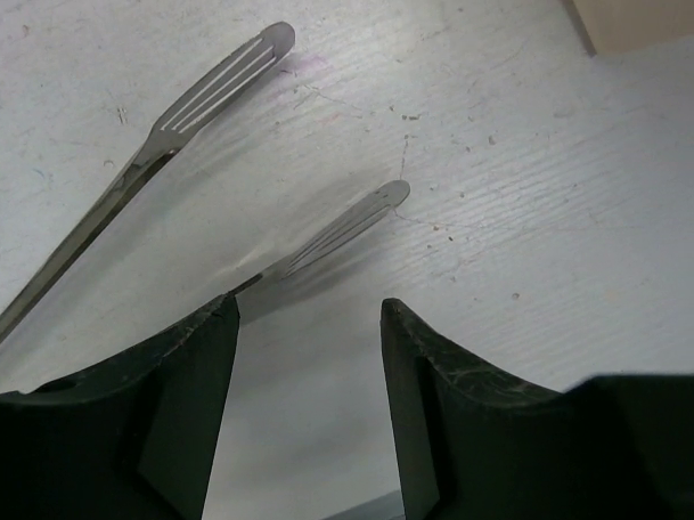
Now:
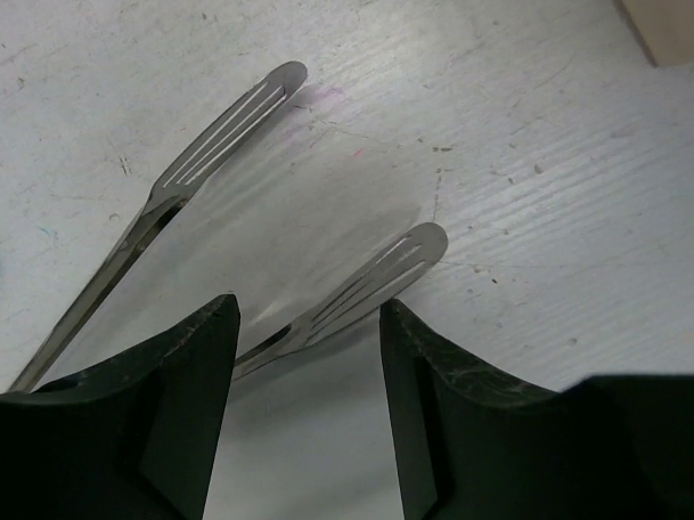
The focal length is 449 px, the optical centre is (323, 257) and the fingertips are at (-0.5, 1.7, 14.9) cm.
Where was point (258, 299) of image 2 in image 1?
[240, 246]
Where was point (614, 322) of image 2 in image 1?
[551, 280]
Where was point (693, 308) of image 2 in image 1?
[616, 270]
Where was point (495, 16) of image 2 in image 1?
[460, 3]
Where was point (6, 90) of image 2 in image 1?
[11, 36]
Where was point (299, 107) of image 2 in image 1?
[285, 72]
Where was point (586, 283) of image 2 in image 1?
[528, 244]
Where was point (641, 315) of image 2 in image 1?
[573, 275]
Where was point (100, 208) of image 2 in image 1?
[96, 154]
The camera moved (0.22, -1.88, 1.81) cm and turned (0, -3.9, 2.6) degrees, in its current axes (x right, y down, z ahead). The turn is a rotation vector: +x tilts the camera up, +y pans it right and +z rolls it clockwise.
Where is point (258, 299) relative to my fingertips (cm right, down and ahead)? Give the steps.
In image 1: (240, 246)
Lens distortion: small
Without the rotation = (240, 246) rotated by (0, 3.9, -2.6) degrees = (271, 249)
Disparity in y = 249 - 299 = -50 px
Pixels from centre = 249 - 257 = -8 px
Depth = (focal length * move down - pixels from centre * move ahead) / disparity = (449 * (-1.88) - (-8) * 1.81) / (-50) = (-844.12 - (-14.48)) / (-50) = -829.64 / (-50) = 16.6 cm
Right of the camera = (x - centre x) * depth / focal length = (258 - 323) * 16.6 / 449 = -2.4 cm
Down from the camera = (y - centre y) * depth / focal length = (299 - 257) * 16.6 / 449 = 1.6 cm
Offset = (right, down, depth) - fingertips = (-2.4, 1.6, 16.6) - (-0.5, 1.7, 14.9) = (-1.9, -0.1, 1.7) cm
If I closed now, would that point be between the fingertips? maybe
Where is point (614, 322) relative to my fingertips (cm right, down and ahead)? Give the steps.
In image 1: (551, 280)
Lens distortion: small
Without the rotation = (551, 280) rotated by (0, 3.9, -2.6) degrees = (592, 269)
Disparity in y = 269 - 322 = -53 px
Pixels from centre = 269 - 257 = 12 px
Depth = (focal length * move down - pixels from centre * move ahead) / disparity = (449 * (-1.88) - 12 * 1.81) / (-53) = (-844.12 - 21.72) / (-53) = -865.84 / (-53) = 16.3 cm
Right of the camera = (x - centre x) * depth / focal length = (614 - 323) * 16.3 / 449 = 10.6 cm
Down from the camera = (y - centre y) * depth / focal length = (322 - 257) * 16.3 / 449 = 2.4 cm
Offset = (right, down, depth) - fingertips = (10.6, 2.4, 16.3) - (-0.5, 1.7, 14.9) = (11.1, 0.7, 1.4) cm
If I closed now, would that point be between the fingertips? no
